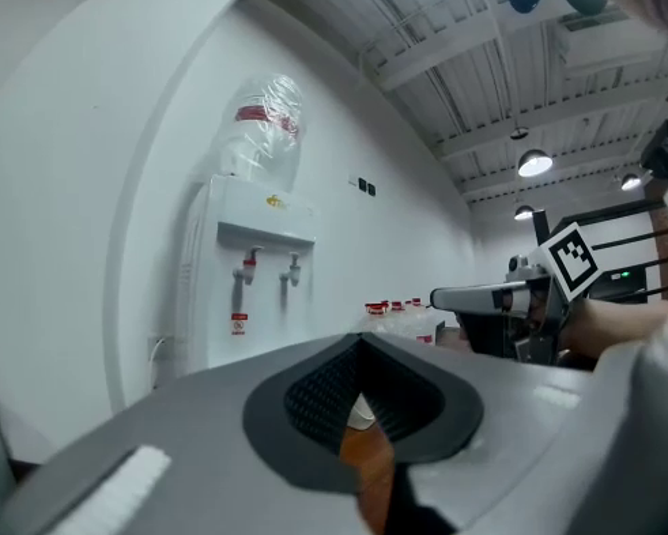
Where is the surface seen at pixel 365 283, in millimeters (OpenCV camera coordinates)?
(213, 113, 1397)

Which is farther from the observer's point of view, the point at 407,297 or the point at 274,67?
the point at 407,297

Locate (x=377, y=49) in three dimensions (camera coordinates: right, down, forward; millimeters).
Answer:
(502, -2230, 1405)

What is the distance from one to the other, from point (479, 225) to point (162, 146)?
6.425 m

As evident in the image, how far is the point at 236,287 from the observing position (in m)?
0.404

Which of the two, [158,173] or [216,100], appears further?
[216,100]

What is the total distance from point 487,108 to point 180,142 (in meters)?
3.702

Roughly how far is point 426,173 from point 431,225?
0.776 m

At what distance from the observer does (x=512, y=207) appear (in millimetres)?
4282

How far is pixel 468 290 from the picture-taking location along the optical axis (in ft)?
0.683

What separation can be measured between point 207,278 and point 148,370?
574 mm

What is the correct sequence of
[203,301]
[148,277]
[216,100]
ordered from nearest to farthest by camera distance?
[203,301], [148,277], [216,100]

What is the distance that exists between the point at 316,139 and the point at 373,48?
5.081ft

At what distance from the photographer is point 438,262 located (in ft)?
8.366

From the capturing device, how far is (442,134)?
277.1 cm

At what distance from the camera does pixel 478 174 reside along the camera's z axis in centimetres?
390.5

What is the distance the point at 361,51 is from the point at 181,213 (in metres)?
2.333

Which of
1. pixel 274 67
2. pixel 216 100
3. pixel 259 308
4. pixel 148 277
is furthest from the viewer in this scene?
pixel 274 67

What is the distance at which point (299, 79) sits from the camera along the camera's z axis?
1046 millimetres

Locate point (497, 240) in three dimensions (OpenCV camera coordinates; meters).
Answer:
(4.298, -0.581, 4.606)

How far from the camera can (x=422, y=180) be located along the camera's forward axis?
242.0 cm

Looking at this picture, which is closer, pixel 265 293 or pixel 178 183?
pixel 265 293

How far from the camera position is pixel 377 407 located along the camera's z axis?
97 mm
